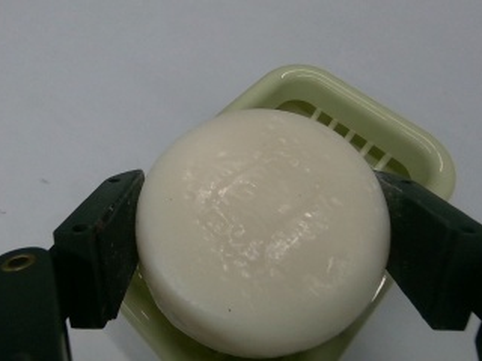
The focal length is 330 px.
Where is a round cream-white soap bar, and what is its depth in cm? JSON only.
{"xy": [262, 215], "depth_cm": 7.4}
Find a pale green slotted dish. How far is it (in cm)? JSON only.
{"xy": [298, 89], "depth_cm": 14.3}
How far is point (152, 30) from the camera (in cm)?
20.3
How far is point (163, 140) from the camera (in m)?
0.165
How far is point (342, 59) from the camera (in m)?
0.187
